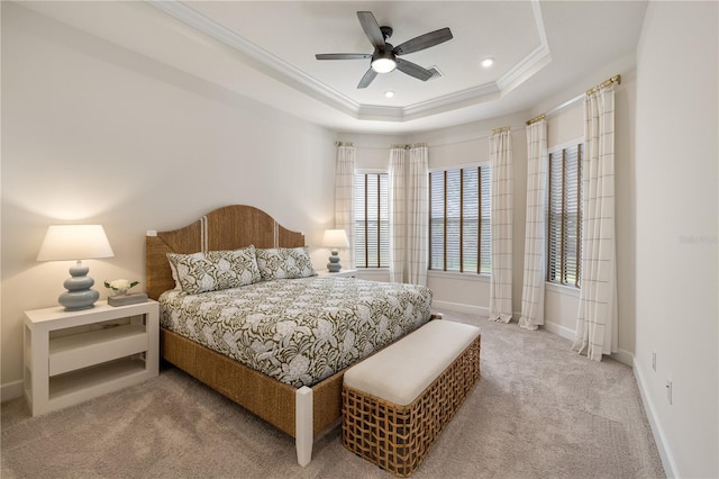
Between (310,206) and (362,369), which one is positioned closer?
(362,369)

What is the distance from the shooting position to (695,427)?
1.28m

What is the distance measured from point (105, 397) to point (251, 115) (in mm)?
3152

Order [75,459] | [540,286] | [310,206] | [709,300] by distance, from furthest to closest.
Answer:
[310,206], [540,286], [75,459], [709,300]

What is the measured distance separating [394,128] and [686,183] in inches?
153

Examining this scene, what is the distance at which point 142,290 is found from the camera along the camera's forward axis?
294 centimetres

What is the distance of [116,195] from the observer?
278cm

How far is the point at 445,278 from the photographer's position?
501cm

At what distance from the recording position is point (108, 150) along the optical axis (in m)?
2.72

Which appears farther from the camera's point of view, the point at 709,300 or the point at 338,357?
the point at 338,357

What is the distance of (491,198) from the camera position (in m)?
4.41

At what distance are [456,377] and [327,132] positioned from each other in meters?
4.04

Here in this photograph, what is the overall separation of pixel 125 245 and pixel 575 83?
484 cm

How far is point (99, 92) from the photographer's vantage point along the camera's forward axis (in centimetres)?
265

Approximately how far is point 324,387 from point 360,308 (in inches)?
22.9

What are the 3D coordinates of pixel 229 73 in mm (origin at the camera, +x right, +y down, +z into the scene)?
(-1322, -1688, 3186)

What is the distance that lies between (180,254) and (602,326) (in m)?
4.09

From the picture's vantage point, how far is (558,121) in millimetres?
3725

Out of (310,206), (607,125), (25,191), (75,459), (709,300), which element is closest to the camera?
(709,300)

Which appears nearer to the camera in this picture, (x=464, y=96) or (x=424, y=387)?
(x=424, y=387)

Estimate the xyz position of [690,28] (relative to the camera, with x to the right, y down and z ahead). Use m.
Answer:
(1.48, -0.94, 1.40)

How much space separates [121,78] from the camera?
2.78 metres

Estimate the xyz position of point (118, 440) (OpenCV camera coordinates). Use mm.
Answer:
(-1419, 1181, 1841)
